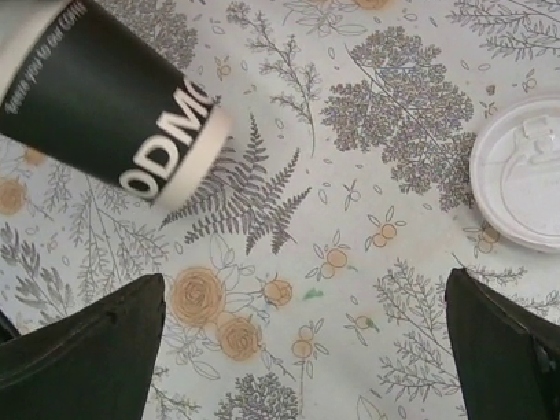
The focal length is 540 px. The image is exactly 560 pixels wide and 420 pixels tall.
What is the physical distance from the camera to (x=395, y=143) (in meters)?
0.342

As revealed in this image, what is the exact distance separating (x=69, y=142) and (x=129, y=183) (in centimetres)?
3.4

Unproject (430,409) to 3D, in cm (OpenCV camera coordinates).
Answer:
(8.8, 11.7, 31.0)

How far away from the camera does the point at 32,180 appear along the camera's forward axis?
41.8cm

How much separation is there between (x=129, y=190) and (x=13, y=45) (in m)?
0.082

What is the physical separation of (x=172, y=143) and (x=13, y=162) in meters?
0.227

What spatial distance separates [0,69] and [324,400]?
24.7 cm

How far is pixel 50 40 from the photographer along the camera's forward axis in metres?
0.234

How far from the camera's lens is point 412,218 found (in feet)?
1.087

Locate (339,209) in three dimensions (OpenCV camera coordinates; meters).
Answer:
(0.039, 0.000, 0.345)

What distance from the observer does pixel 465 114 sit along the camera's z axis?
1.091ft

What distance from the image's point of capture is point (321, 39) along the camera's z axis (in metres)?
0.369

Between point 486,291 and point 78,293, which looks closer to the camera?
point 486,291

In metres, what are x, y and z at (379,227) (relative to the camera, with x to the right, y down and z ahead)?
(0.063, 0.011, 0.336)

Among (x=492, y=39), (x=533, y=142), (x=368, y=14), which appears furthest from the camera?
(x=368, y=14)

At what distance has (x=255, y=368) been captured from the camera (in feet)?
1.128

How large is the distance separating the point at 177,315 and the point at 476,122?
0.758 feet

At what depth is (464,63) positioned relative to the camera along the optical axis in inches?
13.31

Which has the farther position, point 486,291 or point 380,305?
point 380,305

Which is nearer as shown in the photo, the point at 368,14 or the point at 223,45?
the point at 368,14

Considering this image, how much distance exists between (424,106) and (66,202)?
0.265 meters

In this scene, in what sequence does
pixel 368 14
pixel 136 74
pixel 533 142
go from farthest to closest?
1. pixel 368 14
2. pixel 533 142
3. pixel 136 74

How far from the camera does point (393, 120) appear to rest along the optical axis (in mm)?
346
